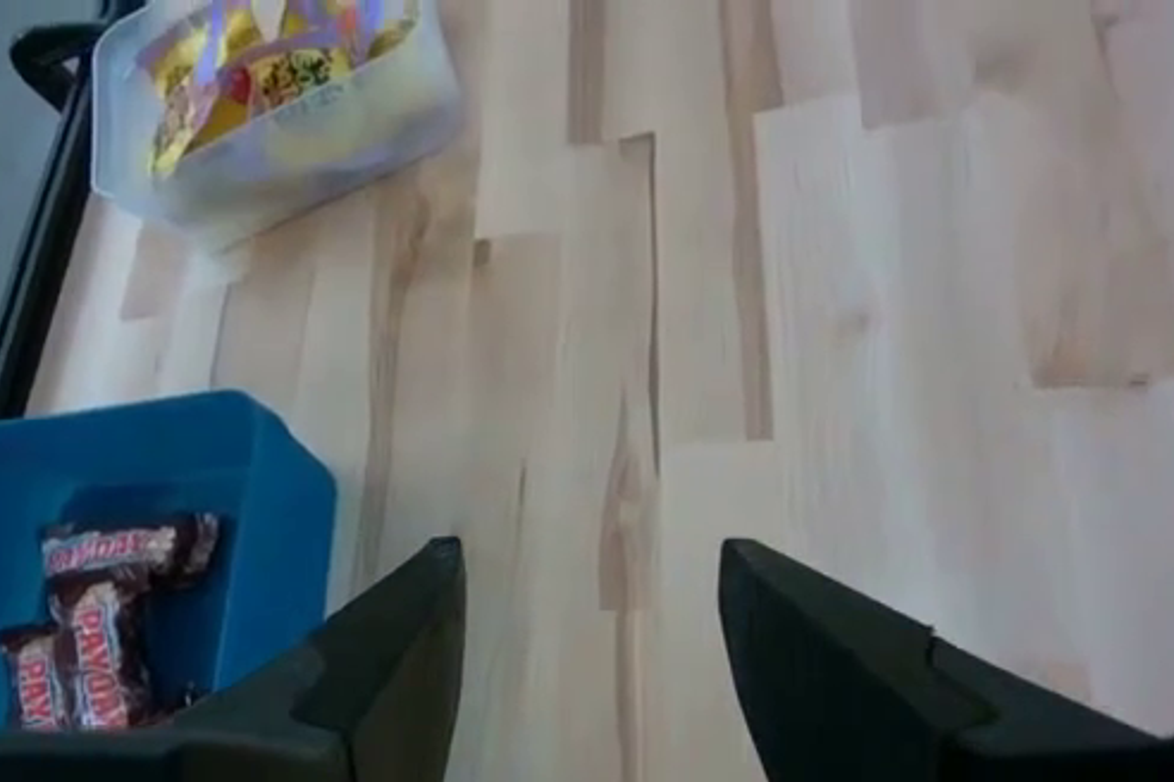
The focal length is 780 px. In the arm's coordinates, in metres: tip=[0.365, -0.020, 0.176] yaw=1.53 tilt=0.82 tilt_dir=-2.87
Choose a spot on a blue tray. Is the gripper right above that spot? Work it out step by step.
Blue tray: at (196, 454)
Spot straight below the gripper: (721, 697)
Error right in the picture ≈ -0.220 m
Error up in the picture ≈ 0.109 m
Picture right, in the arm's axes = (cos(yaw), sin(yaw)) = (cos(1.53), sin(1.53)) = (0.041, 0.999)
Picture up, in the arm's axes = (-sin(yaw), cos(yaw)) = (-0.999, 0.041)
Move = error right · picture right + error up · picture up = -0.220 · (0.041, 0.999) + 0.109 · (-0.999, 0.041) = (-0.118, -0.215) m
New position = tip + move = (0.365, -0.020) + (-0.118, -0.215) = (0.247, -0.235) m
Length of the move = √((-0.118)² + (-0.215)²) = 0.245 m
Lined up (within 0.02 m)? 0.245 ≥ 0.02, so no
